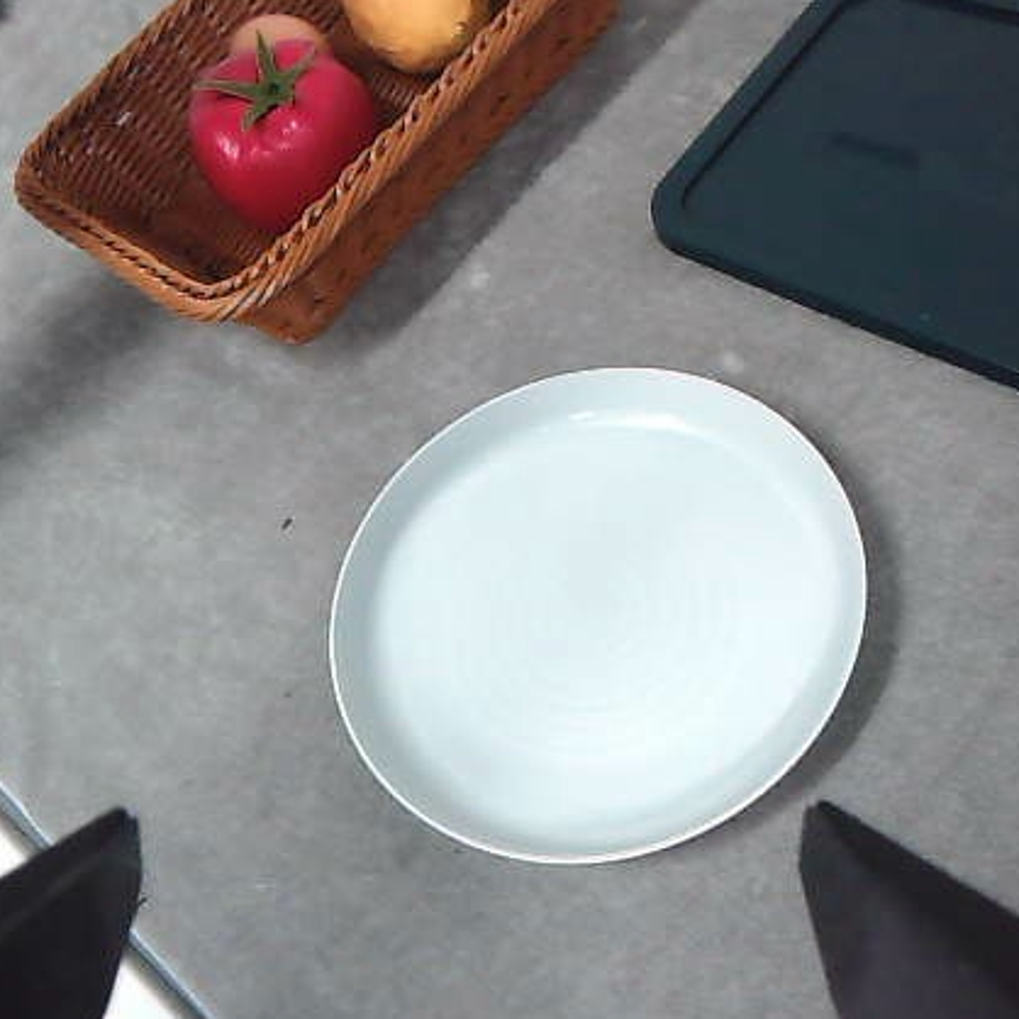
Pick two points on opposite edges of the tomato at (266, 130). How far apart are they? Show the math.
Real size ≈ 7.9 cm
Opposite edges: (214, 188), (334, 57)
Apparent size = √((334 − 214)² + (188 − 57)²) = 178 px
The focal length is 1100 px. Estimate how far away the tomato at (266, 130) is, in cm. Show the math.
Distance from the camera = focal length × real size / apparent size = 1100 × 7.9 / 178 = 48.8 cm
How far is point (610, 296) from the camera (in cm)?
44.9
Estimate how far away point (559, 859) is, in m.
0.34
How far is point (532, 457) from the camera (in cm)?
42.0
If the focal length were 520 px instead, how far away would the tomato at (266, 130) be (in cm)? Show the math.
Distance from the camera = focal length × real size / apparent size = 520 × 7.9 / 178 = 23.1 cm
